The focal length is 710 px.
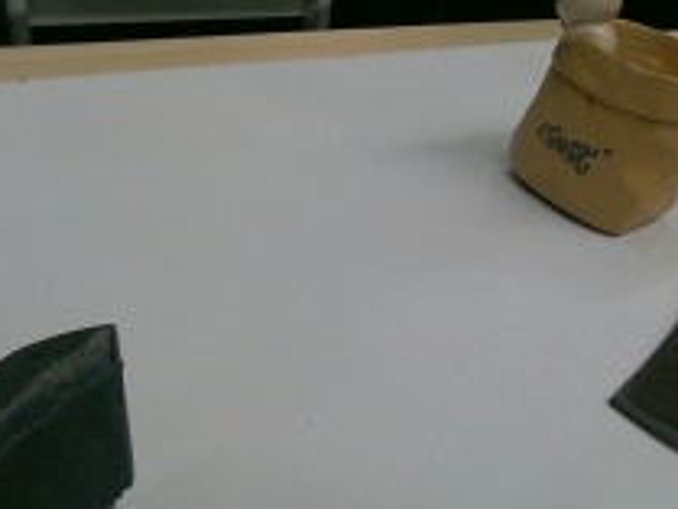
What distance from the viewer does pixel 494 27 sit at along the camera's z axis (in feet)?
1.996

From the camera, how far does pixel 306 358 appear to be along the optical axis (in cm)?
22.9

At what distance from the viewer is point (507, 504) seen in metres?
0.190

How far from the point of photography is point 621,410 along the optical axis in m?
0.225

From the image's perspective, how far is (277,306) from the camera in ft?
0.815

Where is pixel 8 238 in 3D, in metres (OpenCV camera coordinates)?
(-0.115, -0.005, 0.261)

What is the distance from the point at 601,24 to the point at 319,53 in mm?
201

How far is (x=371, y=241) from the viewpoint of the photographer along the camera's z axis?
0.290 m

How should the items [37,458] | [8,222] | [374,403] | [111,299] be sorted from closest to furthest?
[37,458] < [374,403] < [111,299] < [8,222]

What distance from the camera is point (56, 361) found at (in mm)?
76

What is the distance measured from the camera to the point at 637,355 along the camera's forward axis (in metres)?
0.252

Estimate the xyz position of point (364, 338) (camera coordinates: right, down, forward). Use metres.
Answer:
(0.009, 0.029, 0.240)

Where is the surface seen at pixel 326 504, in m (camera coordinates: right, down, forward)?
(-0.003, 0.066, 0.184)

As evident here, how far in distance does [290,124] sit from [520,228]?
5.10 inches

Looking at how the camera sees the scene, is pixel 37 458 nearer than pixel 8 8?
Yes

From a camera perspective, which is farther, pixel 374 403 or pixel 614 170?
pixel 614 170

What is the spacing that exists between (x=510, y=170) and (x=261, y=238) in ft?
0.483

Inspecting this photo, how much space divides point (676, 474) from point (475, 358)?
0.244 ft

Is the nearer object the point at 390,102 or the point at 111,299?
the point at 111,299

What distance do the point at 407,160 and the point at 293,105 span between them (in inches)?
2.94

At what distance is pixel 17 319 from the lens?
0.227m

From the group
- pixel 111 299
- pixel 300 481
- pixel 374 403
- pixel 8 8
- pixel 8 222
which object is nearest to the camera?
pixel 300 481
